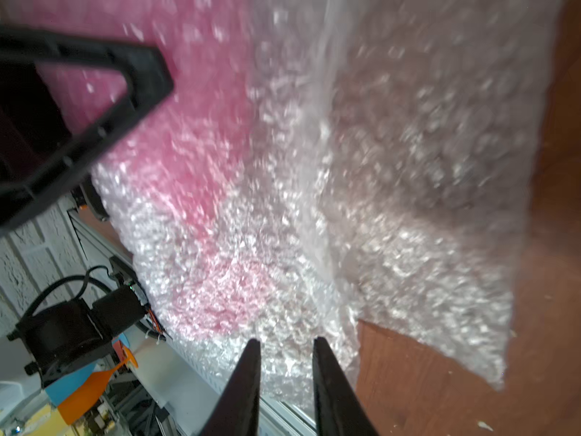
[request] If I'm looking through this camera, how far away is the surface at 414,136, in cm?
[reply] 10.3 cm.
[request] Camera distance of the surface at 468,192, in cm?
[reply] 10.1 cm.
[request] Which one is less deep in the scene, the surface at 183,334 or the surface at 554,40?
[reply] The surface at 554,40.
[request] From this vantage point, how far off is the surface at 508,411, in cm?
[reply] 13.0 cm.
[request] Which of the surface at 338,215 or the surface at 576,101 is the shorter distance from the camera?
[reply] The surface at 576,101.
[request] Measure how far the surface at 338,215 and the surface at 508,411 are from each other. I need it in cm.
[reply] 13.0 cm.
